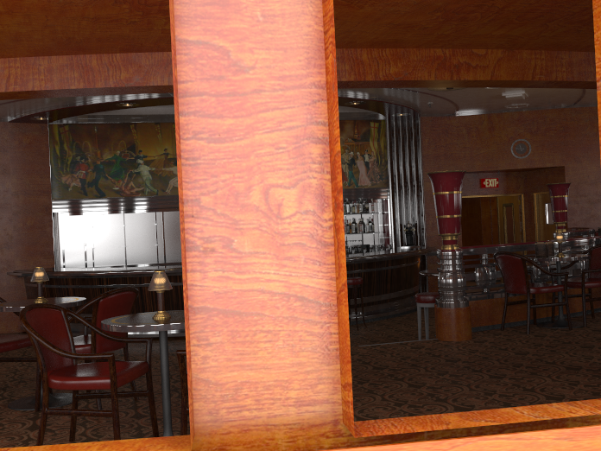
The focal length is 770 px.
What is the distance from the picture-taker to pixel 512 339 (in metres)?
7.19

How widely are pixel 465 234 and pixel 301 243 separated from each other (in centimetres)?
1701

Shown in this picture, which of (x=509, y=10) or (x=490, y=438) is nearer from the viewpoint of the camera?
(x=490, y=438)

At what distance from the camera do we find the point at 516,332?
25.1ft

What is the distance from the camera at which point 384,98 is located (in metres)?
12.7

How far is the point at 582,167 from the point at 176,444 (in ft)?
45.5

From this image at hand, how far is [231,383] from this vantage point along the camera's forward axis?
84.3 inches

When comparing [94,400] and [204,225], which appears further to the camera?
[94,400]

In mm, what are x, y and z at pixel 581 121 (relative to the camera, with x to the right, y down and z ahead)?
(5370, -1988, 14580)

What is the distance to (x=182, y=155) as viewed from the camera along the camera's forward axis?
83.9 inches

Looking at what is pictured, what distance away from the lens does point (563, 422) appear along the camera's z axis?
2.28 metres

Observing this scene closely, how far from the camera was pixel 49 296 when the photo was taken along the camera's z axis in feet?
40.1

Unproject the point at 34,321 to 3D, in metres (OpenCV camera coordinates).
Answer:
(-1.44, 0.52, 4.17)

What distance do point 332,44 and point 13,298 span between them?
39.6 feet

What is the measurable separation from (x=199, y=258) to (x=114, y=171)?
39.2 feet

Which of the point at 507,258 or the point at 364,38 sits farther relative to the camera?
the point at 507,258

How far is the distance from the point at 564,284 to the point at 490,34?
388 centimetres

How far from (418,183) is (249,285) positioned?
12922mm

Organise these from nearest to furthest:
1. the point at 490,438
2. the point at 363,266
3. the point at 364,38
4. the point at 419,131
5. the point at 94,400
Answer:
the point at 490,438, the point at 364,38, the point at 94,400, the point at 363,266, the point at 419,131

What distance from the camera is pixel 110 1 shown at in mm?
3522

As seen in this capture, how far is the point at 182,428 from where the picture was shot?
3888 mm

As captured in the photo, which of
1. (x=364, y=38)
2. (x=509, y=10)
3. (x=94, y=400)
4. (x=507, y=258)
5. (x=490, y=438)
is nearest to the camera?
(x=490, y=438)

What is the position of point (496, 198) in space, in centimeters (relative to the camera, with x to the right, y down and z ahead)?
(430, -60, 1671)
